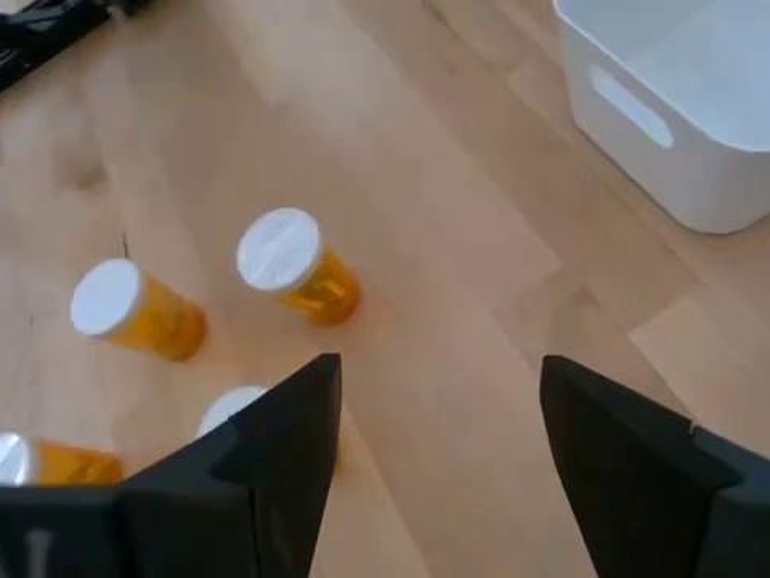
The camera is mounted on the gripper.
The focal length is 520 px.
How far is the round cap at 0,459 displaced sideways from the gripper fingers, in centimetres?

Left: 21.8 cm

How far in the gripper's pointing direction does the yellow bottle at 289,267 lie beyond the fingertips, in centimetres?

15.3 cm

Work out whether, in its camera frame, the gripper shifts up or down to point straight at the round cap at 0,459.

Down

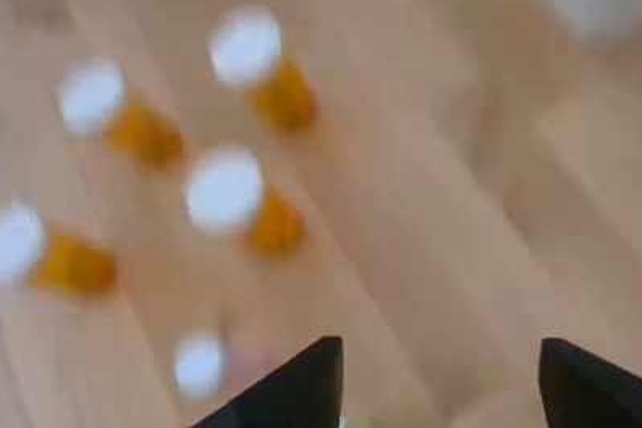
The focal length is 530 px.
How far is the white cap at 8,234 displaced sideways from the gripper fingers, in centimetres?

Left: 25.1 cm

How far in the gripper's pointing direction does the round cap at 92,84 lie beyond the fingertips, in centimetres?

25.5 cm

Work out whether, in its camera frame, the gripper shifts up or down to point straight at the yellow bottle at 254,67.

Up

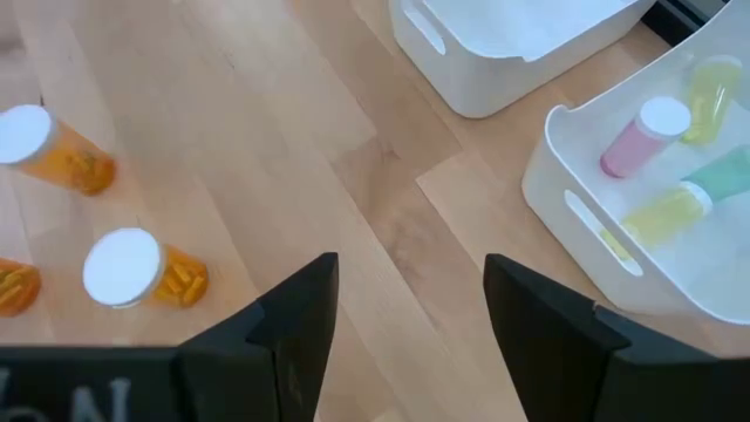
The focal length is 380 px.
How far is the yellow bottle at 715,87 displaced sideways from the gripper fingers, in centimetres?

Right: 23.8 cm

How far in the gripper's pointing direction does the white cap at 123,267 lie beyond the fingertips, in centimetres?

9.6 cm

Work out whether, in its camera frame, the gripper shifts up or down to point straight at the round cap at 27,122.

Up

